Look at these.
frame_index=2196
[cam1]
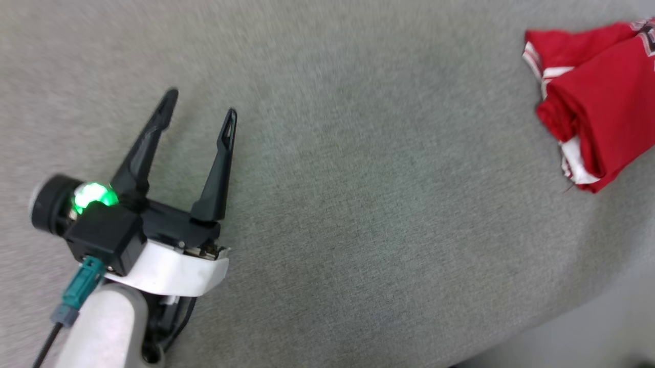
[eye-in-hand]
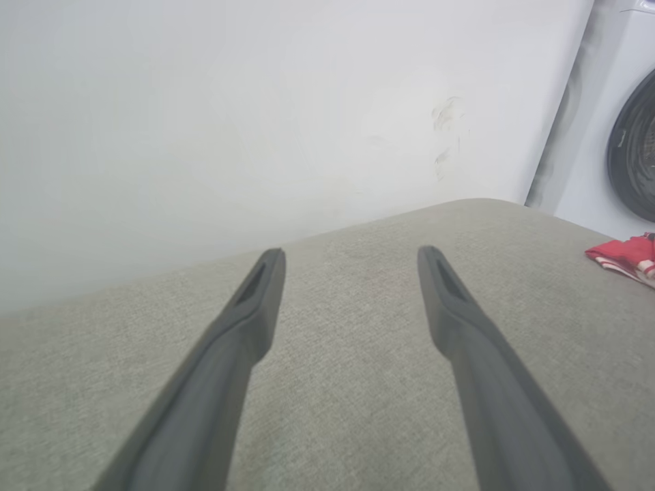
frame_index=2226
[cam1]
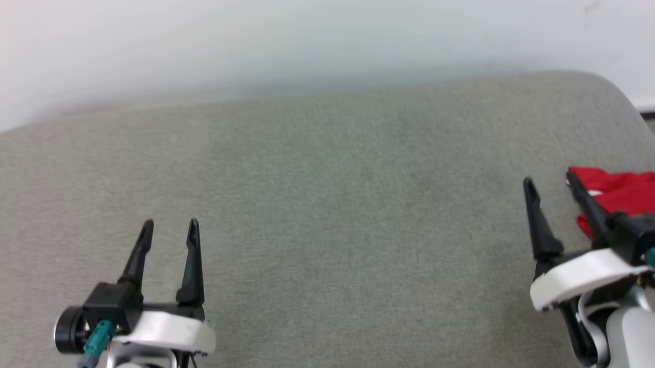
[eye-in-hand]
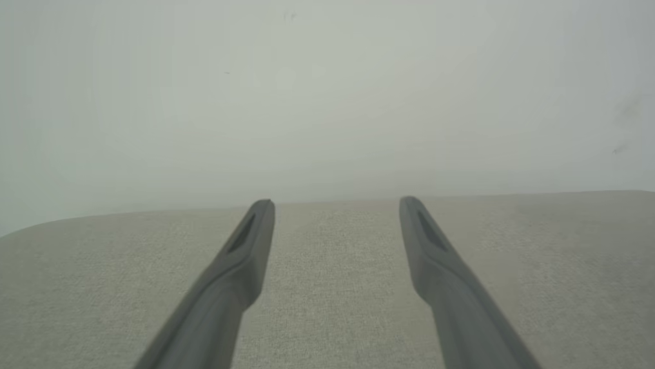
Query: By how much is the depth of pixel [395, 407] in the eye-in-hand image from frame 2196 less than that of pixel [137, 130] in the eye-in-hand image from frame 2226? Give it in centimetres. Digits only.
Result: 40
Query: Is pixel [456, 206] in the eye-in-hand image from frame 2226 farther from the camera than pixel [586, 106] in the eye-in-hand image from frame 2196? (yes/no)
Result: no
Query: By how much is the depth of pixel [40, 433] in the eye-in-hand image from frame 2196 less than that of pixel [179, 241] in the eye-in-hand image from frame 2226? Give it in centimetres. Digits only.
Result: 21
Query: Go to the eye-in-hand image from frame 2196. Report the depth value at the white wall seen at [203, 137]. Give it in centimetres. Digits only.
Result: 43
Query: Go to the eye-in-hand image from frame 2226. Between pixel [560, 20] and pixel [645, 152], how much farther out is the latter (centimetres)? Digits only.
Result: 13
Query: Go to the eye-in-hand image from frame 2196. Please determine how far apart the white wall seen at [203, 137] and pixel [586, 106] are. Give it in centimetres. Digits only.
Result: 93
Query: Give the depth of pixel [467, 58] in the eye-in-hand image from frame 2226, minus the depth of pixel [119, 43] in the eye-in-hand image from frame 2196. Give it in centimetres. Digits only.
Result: 21
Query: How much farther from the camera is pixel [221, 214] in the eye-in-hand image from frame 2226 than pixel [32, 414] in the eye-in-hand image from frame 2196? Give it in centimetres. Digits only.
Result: 27
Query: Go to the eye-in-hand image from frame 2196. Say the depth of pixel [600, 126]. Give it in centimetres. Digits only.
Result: 77
